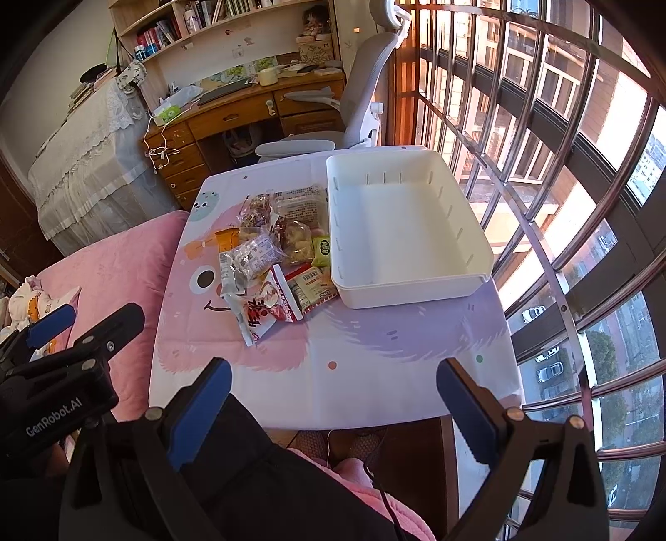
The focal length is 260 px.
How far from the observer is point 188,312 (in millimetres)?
447

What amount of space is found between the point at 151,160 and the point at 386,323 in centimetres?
156.0

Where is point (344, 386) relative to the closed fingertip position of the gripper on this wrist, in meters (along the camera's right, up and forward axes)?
(0.014, -0.110, 0.224)

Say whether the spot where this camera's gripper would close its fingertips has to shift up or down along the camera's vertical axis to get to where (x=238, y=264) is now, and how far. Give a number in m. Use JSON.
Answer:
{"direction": "up", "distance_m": 0.075}

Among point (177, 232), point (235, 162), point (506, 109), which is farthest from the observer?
point (235, 162)

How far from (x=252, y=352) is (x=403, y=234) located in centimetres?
34.9

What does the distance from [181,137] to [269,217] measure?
1.105m

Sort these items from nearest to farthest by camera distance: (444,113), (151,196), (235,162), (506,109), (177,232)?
(506,109) → (444,113) → (177,232) → (151,196) → (235,162)

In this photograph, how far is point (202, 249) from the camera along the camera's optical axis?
1.709 feet

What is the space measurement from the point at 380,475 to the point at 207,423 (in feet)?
3.343

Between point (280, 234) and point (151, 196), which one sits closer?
point (280, 234)

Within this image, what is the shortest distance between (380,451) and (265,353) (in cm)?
76.4

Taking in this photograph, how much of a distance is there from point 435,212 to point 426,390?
35.2 cm

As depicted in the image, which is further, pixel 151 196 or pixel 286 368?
pixel 151 196

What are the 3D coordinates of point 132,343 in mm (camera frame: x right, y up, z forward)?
(-602, -170, 569)

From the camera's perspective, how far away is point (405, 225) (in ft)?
1.575

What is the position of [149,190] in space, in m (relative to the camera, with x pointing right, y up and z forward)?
(-1.190, 0.623, 1.235)

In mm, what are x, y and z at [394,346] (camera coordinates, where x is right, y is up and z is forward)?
(92, -91, 372)

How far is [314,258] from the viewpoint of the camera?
443 mm

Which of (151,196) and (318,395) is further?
(151,196)

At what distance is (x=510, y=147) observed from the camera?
37.4 centimetres

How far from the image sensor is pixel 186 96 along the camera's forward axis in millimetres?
1056

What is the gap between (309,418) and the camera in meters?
0.336

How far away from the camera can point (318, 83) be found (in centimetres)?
90.9

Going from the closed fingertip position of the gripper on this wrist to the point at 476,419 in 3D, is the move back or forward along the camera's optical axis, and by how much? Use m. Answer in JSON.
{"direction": "back", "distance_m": 0.056}

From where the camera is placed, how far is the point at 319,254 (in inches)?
17.43

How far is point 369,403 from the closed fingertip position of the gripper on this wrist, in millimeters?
251
